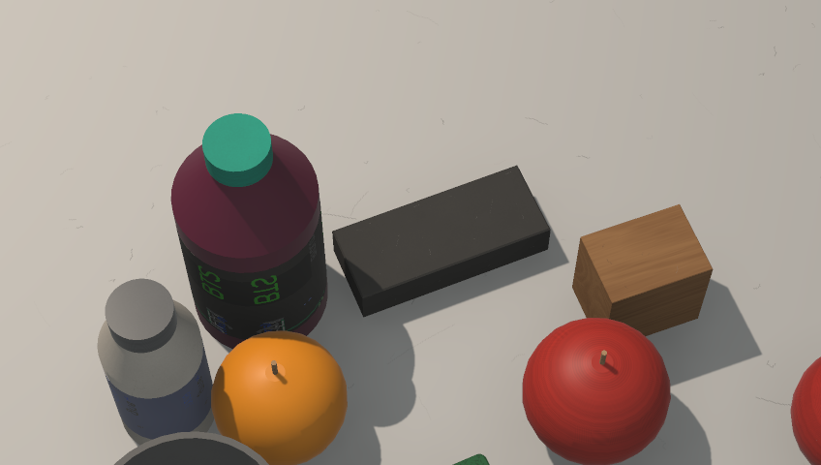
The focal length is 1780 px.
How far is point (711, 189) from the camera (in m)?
0.929
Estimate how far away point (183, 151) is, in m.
0.941
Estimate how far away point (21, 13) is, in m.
0.985
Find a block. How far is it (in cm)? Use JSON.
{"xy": [643, 272], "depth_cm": 84.5}
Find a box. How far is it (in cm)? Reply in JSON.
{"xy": [440, 240], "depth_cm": 88.9}
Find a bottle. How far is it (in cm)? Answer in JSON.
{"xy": [251, 232], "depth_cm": 79.2}
